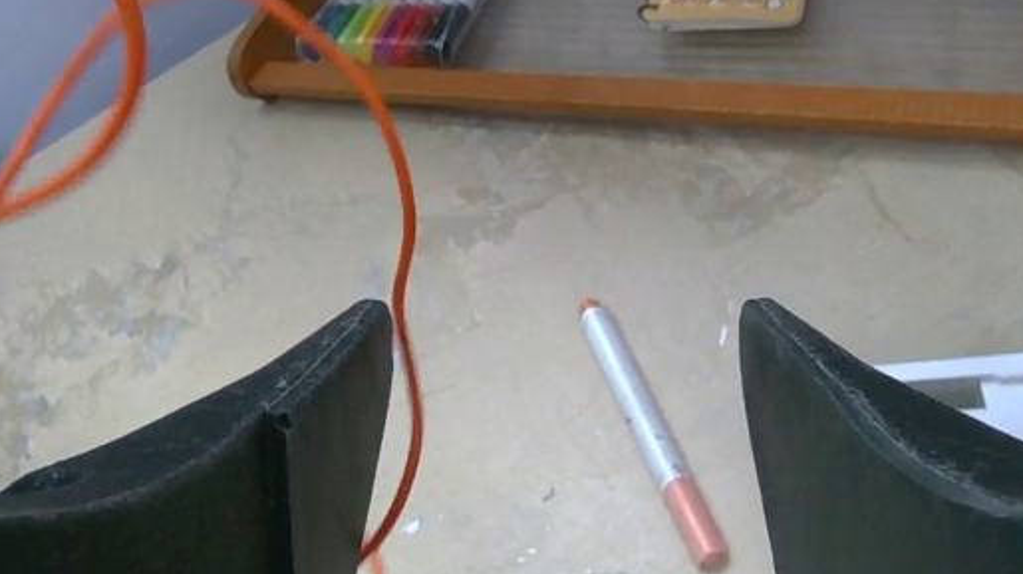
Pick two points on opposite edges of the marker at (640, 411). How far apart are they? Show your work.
Actual size: about 12.3 cm
Edge pixels: (585, 300), (718, 569)
Size in the image = sqrt((718 - 585)^2 + (569 - 300)^2) = 300 px
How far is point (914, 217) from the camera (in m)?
0.372
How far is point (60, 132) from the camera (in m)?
0.643
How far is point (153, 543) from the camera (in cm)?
6.5
